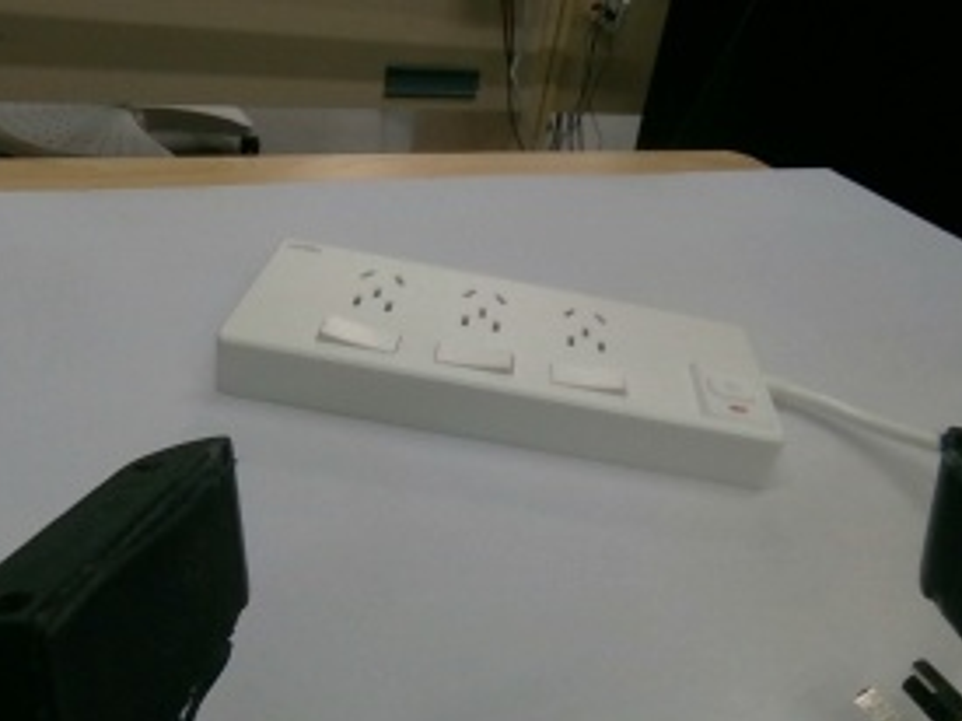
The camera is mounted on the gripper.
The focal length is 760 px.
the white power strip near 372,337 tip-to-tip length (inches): 8.3
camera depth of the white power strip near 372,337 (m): 0.288
